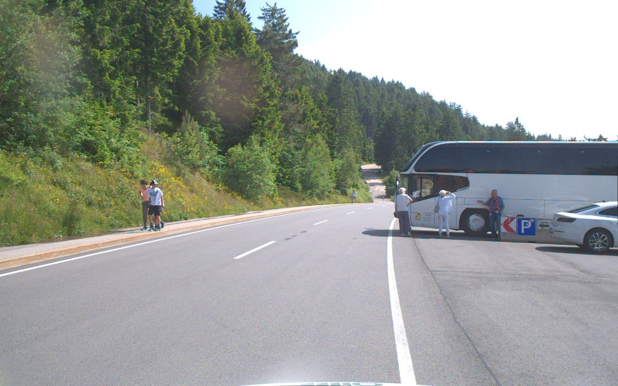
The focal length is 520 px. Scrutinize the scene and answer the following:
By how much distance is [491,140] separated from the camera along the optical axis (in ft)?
62.9

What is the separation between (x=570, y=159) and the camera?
18.3m

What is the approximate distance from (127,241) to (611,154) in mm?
16150

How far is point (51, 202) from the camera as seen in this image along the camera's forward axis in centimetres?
1657

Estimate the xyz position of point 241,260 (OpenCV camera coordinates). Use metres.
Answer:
(-1.56, 1.44, 11.15)

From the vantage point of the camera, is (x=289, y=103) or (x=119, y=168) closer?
(x=119, y=168)

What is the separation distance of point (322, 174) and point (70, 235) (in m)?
46.5

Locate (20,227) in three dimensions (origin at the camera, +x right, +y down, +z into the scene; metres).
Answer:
(-7.89, 0.97, 13.97)

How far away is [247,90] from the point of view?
4679cm

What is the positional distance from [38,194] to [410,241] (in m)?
11.8

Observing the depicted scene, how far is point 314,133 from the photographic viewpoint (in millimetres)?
75553

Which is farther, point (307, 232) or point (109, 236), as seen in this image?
point (307, 232)

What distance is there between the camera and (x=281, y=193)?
1972 inches

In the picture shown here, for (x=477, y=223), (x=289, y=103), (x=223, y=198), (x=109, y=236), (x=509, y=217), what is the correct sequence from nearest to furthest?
(x=109, y=236) < (x=509, y=217) < (x=477, y=223) < (x=223, y=198) < (x=289, y=103)

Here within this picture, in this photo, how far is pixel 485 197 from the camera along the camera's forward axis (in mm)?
18940

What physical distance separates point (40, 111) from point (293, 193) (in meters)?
36.0

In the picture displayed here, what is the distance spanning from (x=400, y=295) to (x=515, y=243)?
392 inches

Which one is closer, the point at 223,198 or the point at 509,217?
the point at 509,217

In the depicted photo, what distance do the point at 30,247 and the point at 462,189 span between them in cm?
1405

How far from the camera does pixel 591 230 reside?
14619 mm

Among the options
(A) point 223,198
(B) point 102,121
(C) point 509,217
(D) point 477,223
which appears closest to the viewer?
(C) point 509,217

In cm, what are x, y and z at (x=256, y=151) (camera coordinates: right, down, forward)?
(-433, -273, 3873)

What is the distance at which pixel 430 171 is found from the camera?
19408 millimetres
